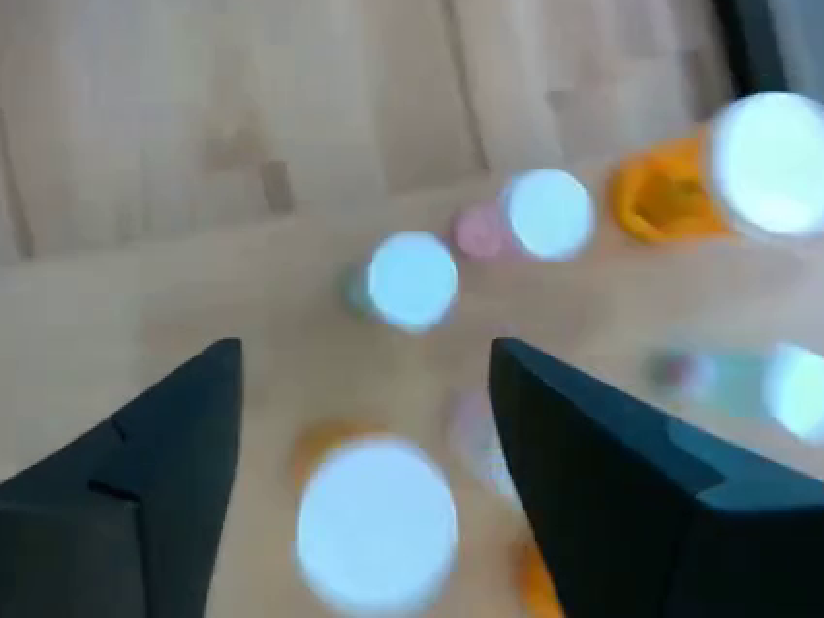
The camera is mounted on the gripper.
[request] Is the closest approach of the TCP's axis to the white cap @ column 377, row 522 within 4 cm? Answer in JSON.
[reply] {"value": false}
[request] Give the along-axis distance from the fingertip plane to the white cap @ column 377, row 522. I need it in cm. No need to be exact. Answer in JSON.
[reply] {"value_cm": 4}
